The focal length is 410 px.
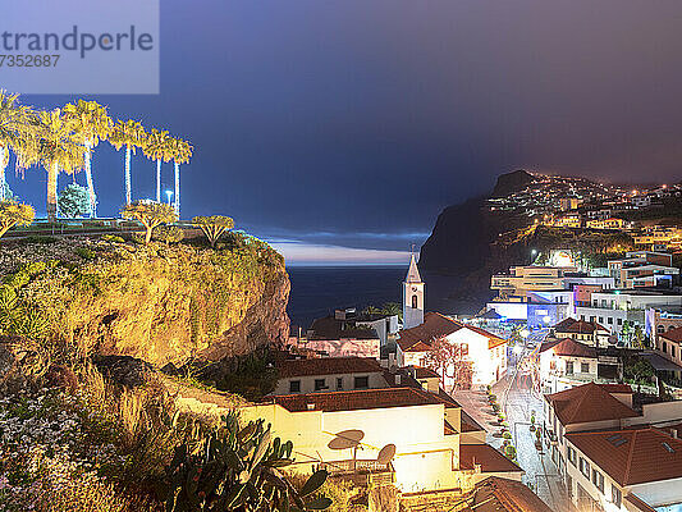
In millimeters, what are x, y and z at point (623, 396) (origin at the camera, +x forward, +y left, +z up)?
(23529, -16561, -8210)

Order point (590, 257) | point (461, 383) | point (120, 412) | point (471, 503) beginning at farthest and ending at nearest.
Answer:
point (590, 257) → point (461, 383) → point (471, 503) → point (120, 412)

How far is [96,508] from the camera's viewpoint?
516cm

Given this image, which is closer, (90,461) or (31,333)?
(90,461)

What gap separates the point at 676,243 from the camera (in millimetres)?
75874

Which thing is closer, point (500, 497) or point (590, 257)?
point (500, 497)

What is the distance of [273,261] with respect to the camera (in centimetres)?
2523

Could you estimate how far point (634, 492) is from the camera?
15880 millimetres

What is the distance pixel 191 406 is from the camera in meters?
11.4

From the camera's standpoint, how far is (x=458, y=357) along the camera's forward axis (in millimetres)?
35417

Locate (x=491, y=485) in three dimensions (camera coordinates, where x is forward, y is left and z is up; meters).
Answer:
(16.36, -6.10, -9.28)

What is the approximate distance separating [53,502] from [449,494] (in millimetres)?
13847

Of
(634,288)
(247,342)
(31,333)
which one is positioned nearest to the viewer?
(31,333)

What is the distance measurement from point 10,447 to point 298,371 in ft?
52.3

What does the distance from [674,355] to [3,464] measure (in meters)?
39.9

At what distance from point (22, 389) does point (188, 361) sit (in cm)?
979

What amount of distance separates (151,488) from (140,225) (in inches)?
808

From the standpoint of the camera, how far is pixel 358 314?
45057mm

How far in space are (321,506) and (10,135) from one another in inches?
1048

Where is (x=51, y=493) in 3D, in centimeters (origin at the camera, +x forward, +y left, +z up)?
(517, 359, -295)

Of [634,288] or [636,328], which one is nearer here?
[636,328]

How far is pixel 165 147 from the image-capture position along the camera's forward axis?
32531 millimetres

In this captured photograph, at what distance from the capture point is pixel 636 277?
5535cm
